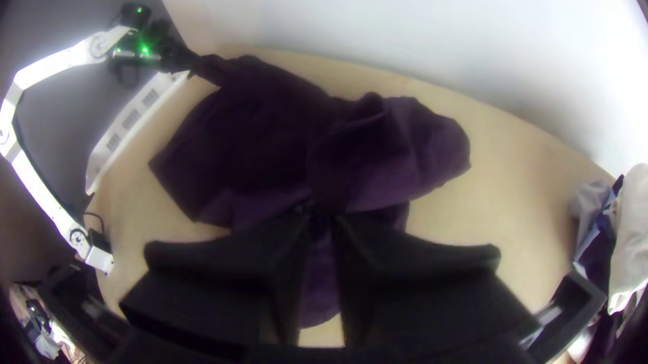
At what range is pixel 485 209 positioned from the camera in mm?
239

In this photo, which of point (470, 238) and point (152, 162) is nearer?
point (470, 238)

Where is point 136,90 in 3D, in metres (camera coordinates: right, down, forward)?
(-0.876, -0.299, 0.786)

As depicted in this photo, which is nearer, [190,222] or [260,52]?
[190,222]

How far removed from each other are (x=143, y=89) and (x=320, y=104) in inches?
37.56

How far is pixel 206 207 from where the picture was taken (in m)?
0.32

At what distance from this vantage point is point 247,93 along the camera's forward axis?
420mm

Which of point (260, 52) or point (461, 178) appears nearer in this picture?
point (461, 178)

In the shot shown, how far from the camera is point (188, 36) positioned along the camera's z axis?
42.28 inches

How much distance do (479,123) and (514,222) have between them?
0.17m

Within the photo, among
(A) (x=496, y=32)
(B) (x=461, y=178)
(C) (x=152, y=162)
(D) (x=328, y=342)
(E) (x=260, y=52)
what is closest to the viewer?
(D) (x=328, y=342)

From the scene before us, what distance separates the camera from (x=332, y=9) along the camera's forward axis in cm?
49.5

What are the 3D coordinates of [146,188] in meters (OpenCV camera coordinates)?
(-0.383, 0.073, 0.386)

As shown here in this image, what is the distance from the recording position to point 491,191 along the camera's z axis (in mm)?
249

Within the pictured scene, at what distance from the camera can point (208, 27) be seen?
2.858 feet

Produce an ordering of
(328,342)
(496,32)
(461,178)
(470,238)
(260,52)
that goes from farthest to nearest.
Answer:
(260,52)
(496,32)
(461,178)
(470,238)
(328,342)

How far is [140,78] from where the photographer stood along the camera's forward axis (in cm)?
82.8

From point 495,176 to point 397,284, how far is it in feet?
1.04

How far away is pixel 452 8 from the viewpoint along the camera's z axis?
33.1 centimetres

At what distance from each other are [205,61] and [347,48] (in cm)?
37.0

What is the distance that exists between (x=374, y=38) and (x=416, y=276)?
1.869 ft

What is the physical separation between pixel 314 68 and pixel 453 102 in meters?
0.29

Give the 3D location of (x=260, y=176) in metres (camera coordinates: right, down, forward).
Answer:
(-0.092, 0.032, 0.323)
